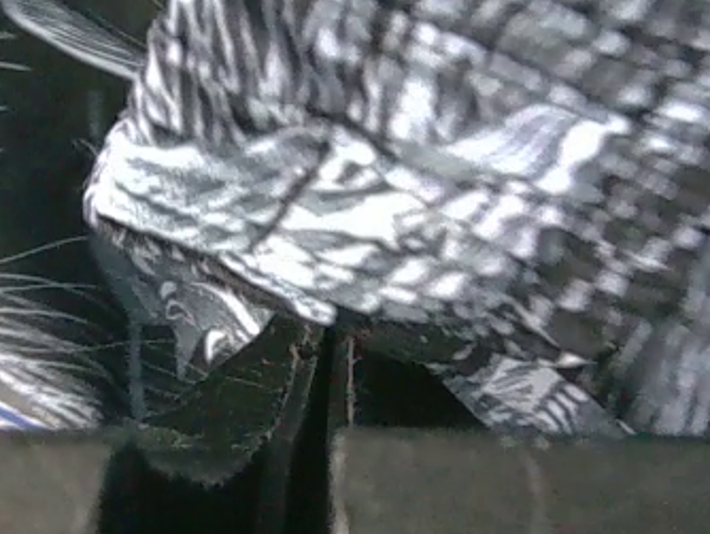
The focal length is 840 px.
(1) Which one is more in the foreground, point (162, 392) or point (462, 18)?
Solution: Point (462, 18).
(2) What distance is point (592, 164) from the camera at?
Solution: 3.0 inches.
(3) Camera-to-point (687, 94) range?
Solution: 2.8 inches.
